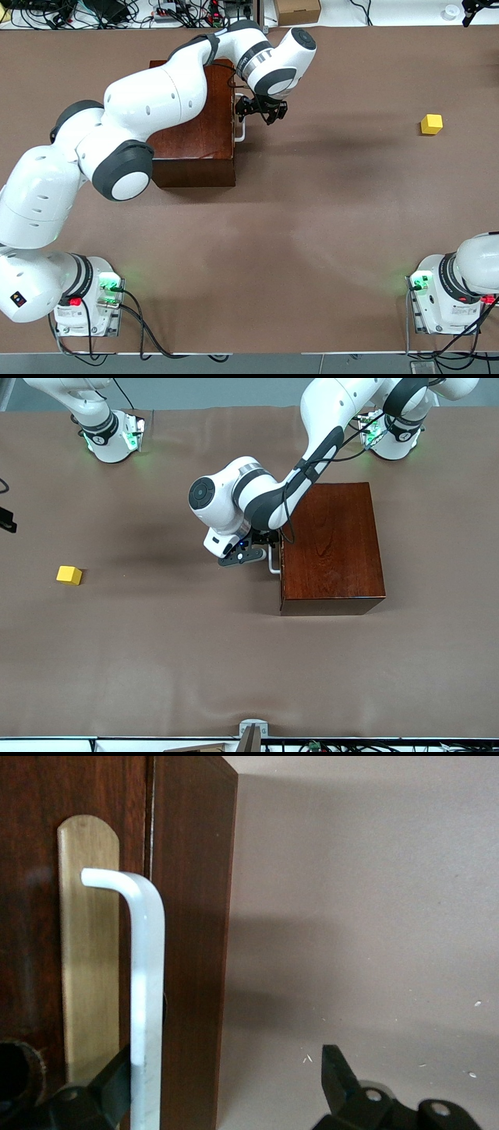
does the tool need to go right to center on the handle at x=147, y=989 Nope.
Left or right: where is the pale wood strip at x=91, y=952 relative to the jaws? left
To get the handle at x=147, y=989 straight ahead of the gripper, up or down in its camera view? up
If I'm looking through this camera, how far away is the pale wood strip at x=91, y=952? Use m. 0.130
